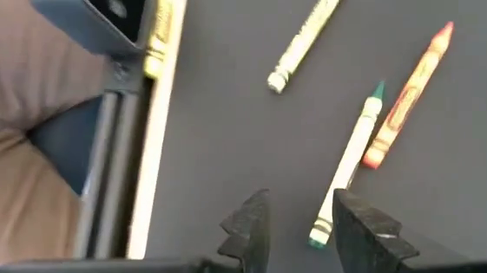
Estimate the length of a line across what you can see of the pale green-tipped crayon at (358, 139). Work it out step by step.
Actual size: about 9.3 cm
Endpoints: (315, 246), (382, 81)
Size in pixels = sqrt((382 - 315)^2 + (246 - 81)^2) = 178 px
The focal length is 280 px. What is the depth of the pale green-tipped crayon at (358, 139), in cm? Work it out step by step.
Distance from the camera = focal length * actual size / size in pixels = 280 * 9.3 / 178 = 14.6 cm
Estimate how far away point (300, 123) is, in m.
0.156
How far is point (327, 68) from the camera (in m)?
0.162
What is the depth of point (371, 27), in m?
0.165
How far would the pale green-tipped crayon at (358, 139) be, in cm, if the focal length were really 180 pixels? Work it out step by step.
Distance from the camera = focal length * actual size / size in pixels = 180 * 9.3 / 178 = 9.4 cm
